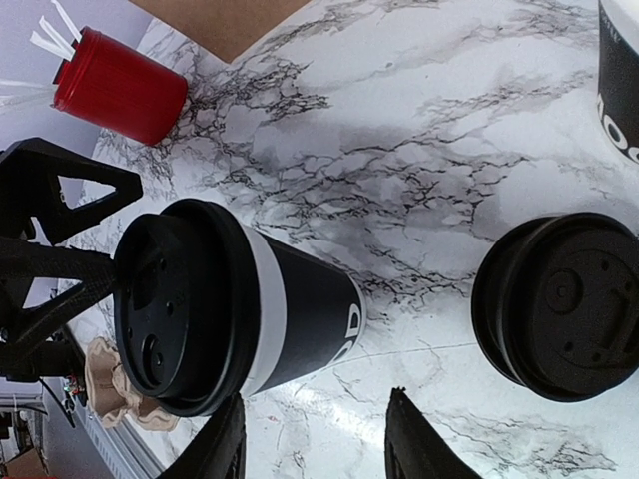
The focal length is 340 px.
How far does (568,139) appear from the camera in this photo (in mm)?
153

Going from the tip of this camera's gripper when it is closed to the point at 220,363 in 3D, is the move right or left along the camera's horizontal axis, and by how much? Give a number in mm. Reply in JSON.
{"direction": "left", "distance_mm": 31}

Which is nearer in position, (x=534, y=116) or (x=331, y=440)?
(x=534, y=116)

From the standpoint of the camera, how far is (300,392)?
0.220m

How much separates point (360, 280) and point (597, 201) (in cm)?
15.0

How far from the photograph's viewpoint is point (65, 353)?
1.469ft

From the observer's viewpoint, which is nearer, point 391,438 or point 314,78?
point 391,438

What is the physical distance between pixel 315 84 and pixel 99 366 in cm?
39.2

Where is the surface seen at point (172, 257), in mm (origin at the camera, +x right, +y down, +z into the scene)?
(-47, 7, 111)

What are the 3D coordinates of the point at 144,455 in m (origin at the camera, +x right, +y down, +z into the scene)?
(-0.196, 0.256, 0.315)

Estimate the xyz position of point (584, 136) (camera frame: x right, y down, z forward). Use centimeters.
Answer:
(15.5, -5.7, 14.8)

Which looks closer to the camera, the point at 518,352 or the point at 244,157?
the point at 518,352

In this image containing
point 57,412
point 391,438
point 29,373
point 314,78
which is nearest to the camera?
point 391,438

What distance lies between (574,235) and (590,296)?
2.7 cm

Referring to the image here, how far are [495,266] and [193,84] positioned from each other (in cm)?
39.4

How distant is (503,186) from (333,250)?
0.377 ft

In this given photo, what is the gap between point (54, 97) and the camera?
280 millimetres

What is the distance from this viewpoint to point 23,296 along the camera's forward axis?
14.1cm

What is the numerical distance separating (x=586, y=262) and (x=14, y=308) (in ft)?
0.827

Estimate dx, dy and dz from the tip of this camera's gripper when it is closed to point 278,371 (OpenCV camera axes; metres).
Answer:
(-0.014, 0.001, 0.035)

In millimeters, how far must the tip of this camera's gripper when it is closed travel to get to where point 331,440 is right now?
134

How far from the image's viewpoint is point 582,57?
0.150 m

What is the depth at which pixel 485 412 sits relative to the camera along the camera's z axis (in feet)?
0.502

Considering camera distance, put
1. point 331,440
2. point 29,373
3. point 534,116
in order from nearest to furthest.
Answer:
point 534,116 → point 331,440 → point 29,373

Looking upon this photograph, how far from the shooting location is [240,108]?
31.8 cm

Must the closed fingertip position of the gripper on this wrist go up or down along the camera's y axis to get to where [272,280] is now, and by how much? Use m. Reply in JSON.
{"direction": "up", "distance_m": 0.036}

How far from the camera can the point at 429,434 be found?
0.226 feet
